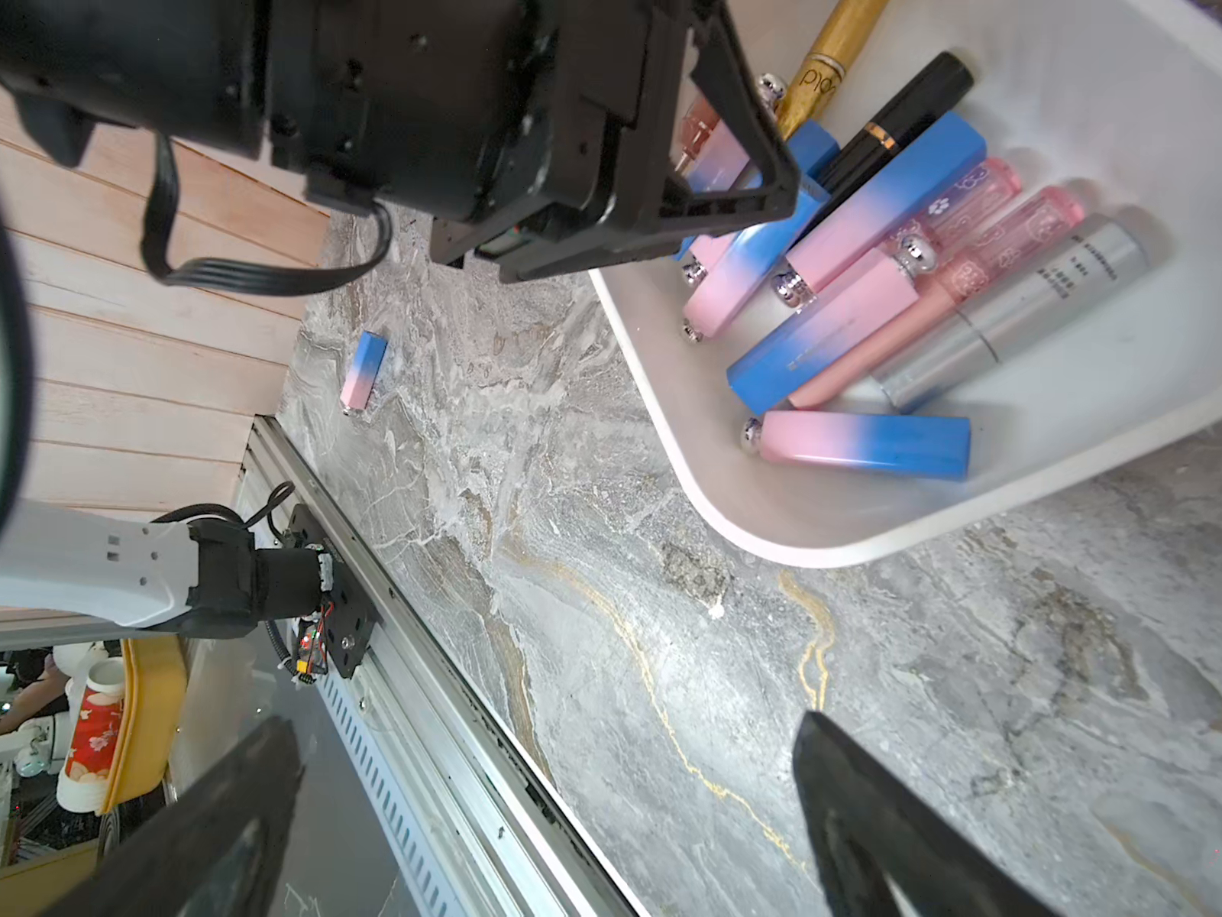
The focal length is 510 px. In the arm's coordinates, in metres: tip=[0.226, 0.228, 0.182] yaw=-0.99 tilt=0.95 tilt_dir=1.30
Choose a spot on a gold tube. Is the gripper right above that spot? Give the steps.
Gold tube: at (830, 59)
Spot straight below the gripper: (826, 643)
Gap right in the picture: about 0.029 m
Gap up in the picture: about 0.235 m
Picture right, in the arm's axes = (cos(yaw), sin(yaw)) = (cos(-0.99), sin(-0.99)) = (0.549, -0.836)
Picture up, in the arm's axes = (-sin(yaw), cos(yaw)) = (0.836, 0.549)
Move = gap right * picture right + gap up * picture up = 0.029 * (0.549, -0.836) + 0.235 * (0.836, 0.549) = (0.212, 0.105) m
Target = tip + move = (0.226, 0.228) + (0.212, 0.105) = (0.438, 0.333) m
Length of the move = sqrt(0.212^2 + 0.105^2) = 0.237 m
Lined up (within 0.02 m)? 0.237 >= 0.02, so no
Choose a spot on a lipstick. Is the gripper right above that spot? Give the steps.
Lipstick: at (1094, 262)
Spot straight below the gripper: (826, 643)
Gap right in the picture: about 0.094 m
Gap up in the picture: about 0.120 m
Picture right, in the arm's axes = (cos(yaw), sin(yaw)) = (cos(-0.99), sin(-0.99)) = (0.549, -0.836)
Picture up, in the arm's axes = (-sin(yaw), cos(yaw)) = (0.836, 0.549)
Move = gap right * picture right + gap up * picture up = 0.094 * (0.549, -0.836) + 0.120 * (0.836, 0.549) = (0.152, -0.013) m
Target = tip + move = (0.226, 0.228) + (0.152, -0.013) = (0.378, 0.215) m
Length of the move = sqrt(0.152^2 + (-0.013)^2) = 0.153 m
Lined up (within 0.02 m)? 0.153 >= 0.02, so no
